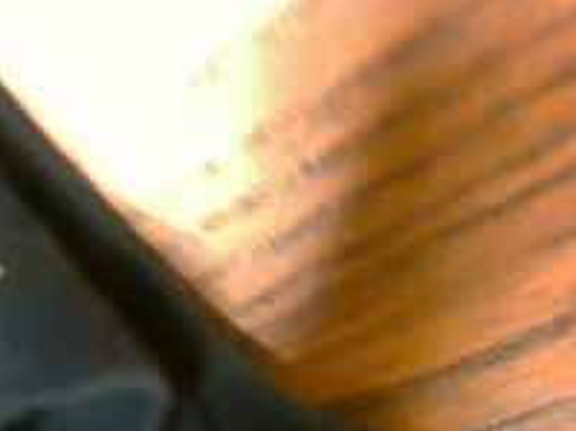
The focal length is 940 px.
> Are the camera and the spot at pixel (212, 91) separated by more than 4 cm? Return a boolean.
True
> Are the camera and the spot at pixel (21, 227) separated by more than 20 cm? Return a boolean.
False
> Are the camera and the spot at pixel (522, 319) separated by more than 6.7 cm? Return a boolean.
True
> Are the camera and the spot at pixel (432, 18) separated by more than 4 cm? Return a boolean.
True
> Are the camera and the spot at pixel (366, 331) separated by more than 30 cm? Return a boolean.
False
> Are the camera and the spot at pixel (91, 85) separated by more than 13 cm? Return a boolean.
False
